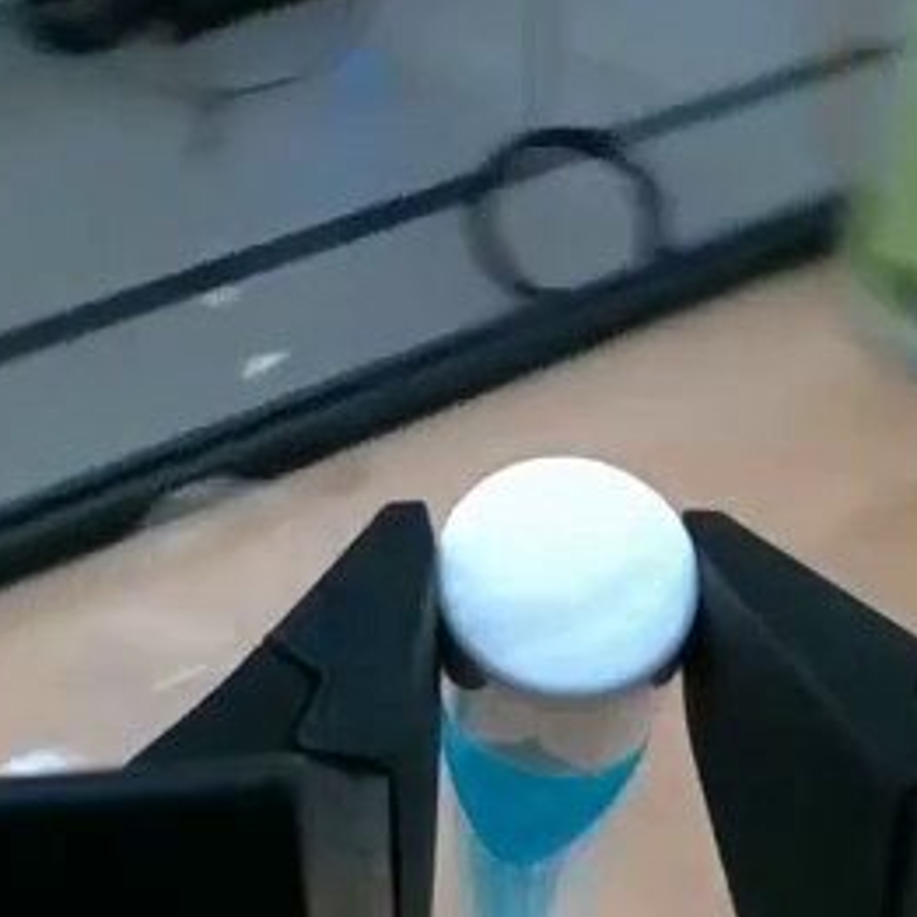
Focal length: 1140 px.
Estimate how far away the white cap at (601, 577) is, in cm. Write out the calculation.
True span ≈ 2.1 cm
Edge pixels: (439, 577), (694, 577)
Apparent span = 694 − 439 = 255 px
Depth = focal length × true span / apparent span = 1140 × 2.1 / 255 = 9.4 cm
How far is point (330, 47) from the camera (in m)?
2.317
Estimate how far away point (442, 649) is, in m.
0.076
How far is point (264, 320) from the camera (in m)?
1.728
